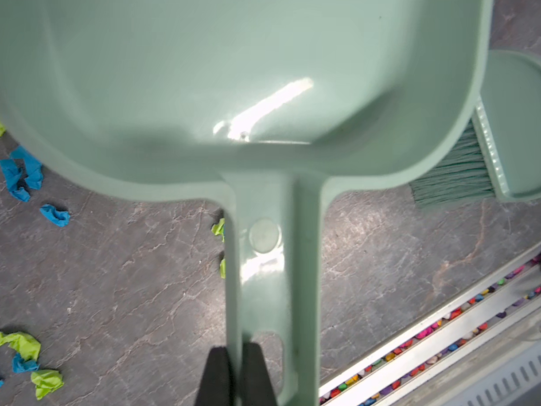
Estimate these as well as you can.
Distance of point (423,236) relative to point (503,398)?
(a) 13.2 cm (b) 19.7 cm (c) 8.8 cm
b
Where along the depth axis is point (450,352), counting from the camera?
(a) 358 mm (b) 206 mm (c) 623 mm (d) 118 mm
a
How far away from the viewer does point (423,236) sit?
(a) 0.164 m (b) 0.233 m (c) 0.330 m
c
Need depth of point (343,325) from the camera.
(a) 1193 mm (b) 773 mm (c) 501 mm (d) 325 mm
d
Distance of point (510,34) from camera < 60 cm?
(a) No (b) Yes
b
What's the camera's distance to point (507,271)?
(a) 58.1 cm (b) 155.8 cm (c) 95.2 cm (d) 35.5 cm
d
